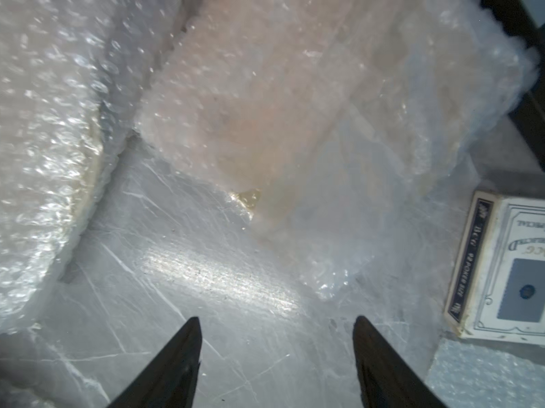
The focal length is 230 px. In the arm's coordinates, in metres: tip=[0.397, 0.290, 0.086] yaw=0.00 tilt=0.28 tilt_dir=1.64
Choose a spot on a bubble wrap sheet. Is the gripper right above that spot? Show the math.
Bubble wrap sheet: at (56, 63)
Going straight down, the gripper lands at: (282, 253)
Error right in the image ≈ -0.110 m
Error up in the image ≈ 0.108 m
Image right, in the arm's axes = (cos(yaw), sin(yaw)) = (cos(0.00), sin(0.00)) = (1.000, 0.000)
Image up, in the arm's axes = (-sin(yaw), cos(yaw)) = (0.000, 1.000)
Move = error right × image right + error up × image up = -0.110 × (1.000, 0.000) + 0.108 × (0.000, 1.000) = (-0.110, 0.108) m
Target = tip + move = (0.397, 0.290) + (-0.110, 0.108) = (0.287, 0.398) m
Distance to move = √((-0.110)² + 0.108²) = 0.154 m
Lined up (within 0.02 m)? 0.154 ≥ 0.02, so no
